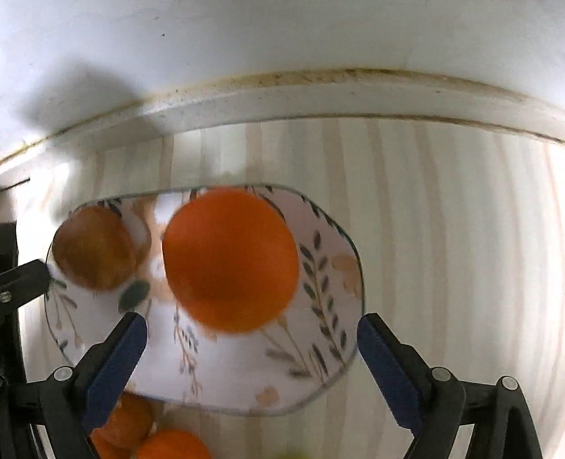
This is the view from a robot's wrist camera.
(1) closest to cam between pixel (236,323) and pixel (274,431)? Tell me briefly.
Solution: That would be pixel (236,323).
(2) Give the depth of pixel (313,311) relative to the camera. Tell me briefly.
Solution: Around 7.1 inches.
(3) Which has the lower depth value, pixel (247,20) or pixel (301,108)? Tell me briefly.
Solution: Pretty sure it's pixel (247,20).
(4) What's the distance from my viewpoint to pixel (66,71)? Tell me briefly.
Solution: Somewhere near 5.0 inches.
